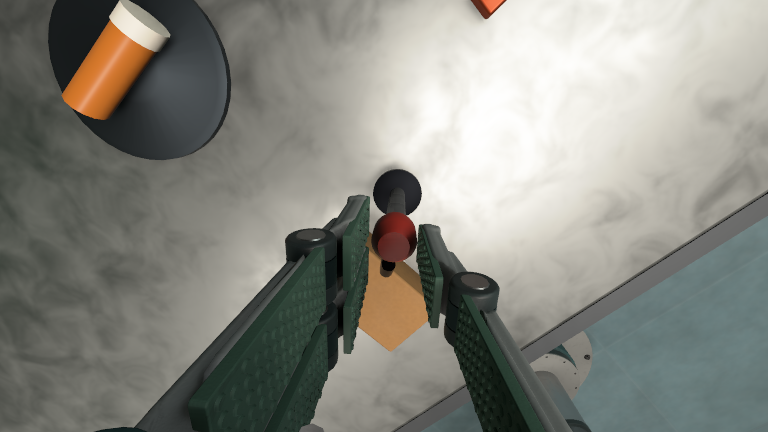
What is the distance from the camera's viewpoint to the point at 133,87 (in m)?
0.301

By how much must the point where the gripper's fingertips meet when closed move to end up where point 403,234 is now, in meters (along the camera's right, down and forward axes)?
(0.007, -0.012, 0.012)

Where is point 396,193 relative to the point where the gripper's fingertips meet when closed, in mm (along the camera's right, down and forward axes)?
(7, -45, 116)

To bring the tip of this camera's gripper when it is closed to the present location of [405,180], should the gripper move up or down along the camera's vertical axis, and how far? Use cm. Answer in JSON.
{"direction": "up", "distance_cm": 6.1}

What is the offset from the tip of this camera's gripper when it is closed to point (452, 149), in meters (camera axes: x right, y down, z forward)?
(0.069, -0.096, 0.152)

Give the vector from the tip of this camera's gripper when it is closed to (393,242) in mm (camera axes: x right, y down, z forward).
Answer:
(1, -7, 14)

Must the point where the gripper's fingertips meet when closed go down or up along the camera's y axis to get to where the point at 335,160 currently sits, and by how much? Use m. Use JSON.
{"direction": "up", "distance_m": 0.085}

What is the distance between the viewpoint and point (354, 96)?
31.3 centimetres

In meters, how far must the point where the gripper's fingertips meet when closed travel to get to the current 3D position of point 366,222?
0.025

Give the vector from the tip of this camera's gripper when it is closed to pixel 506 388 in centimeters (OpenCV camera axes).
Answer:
(2.6, 2.0, -9.8)

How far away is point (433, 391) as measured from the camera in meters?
0.431

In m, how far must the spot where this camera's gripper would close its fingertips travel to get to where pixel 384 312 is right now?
0.180

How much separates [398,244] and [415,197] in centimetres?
13.8

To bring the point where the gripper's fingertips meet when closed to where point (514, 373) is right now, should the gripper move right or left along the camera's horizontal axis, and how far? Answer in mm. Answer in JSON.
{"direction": "right", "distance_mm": 30}

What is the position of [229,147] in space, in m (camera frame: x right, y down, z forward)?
(-0.171, -0.076, 0.334)

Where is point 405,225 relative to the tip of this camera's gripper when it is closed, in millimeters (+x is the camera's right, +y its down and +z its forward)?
(9, -18, 17)

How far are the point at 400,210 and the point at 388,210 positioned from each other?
1.1 centimetres

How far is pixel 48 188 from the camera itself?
357 millimetres

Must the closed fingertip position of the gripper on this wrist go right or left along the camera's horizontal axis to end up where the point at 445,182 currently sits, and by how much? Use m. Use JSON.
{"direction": "right", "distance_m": 0.064}
